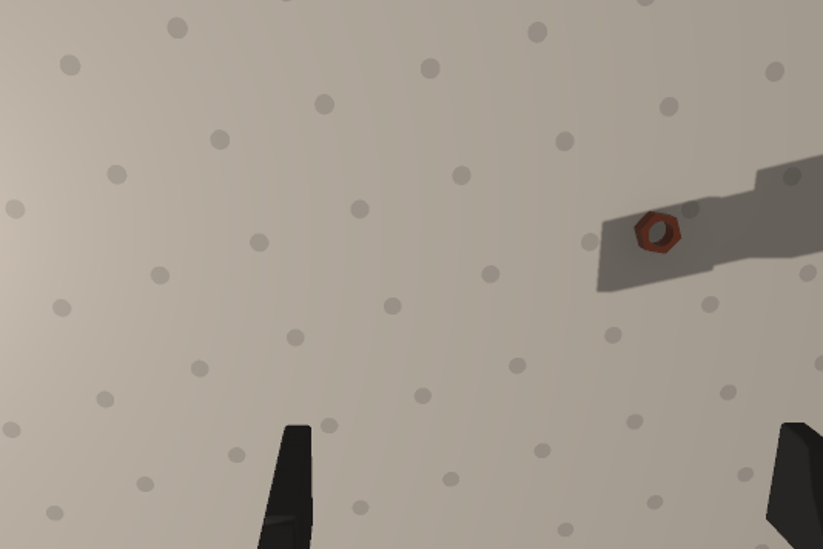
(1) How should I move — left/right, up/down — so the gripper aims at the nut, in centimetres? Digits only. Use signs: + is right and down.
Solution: [6.6, -3.0]
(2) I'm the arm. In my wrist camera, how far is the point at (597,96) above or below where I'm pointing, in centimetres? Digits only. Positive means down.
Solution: -7.7
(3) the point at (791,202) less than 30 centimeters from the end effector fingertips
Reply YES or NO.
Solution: YES
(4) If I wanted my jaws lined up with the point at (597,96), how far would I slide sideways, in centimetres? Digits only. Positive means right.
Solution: 3.9
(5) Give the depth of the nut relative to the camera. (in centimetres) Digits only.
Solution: 26.5
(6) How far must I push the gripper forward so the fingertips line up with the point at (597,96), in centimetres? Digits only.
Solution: 11.2
